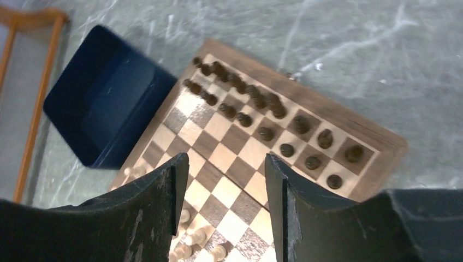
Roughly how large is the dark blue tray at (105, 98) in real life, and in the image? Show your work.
Actual size ≈ 20.0 cm
Edges: (72, 149), (136, 51)
Size in pixels = √((136 - 72)² + (149 - 51)²) = 117 px
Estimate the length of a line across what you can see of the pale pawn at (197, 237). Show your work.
Actual size ≈ 2.5 cm
Edges: (186, 243), (205, 233)
Size in pixels = √((205 - 186)² + (243 - 233)²) = 21 px
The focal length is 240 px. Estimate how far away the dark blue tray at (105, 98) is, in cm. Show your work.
Distance = focal length · actual size / size in pixels = 240 · 20.0 / 117 = 41.0 cm
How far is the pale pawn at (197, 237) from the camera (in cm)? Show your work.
Distance = focal length · actual size / size in pixels = 240 · 2.5 / 21 = 28.6 cm
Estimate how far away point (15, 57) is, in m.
0.561
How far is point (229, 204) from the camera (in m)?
0.287
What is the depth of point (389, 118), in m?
0.267
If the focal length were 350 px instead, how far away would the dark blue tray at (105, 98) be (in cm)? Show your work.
Distance = focal length · actual size / size in pixels = 350 · 20.0 / 117 = 59.8 cm
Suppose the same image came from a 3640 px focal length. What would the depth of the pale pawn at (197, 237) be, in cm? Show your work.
Distance = focal length · actual size / size in pixels = 3640 · 2.5 / 21 = 433.3 cm
